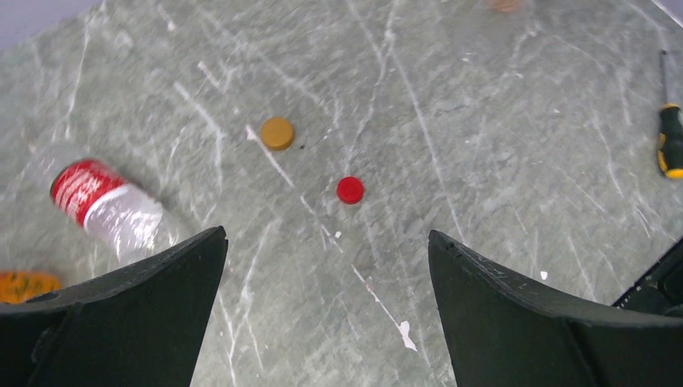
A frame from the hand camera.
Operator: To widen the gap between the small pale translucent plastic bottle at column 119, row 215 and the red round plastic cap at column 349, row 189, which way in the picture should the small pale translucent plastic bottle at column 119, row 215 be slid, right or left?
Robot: left
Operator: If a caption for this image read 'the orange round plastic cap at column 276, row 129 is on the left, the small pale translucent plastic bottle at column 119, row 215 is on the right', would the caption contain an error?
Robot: yes
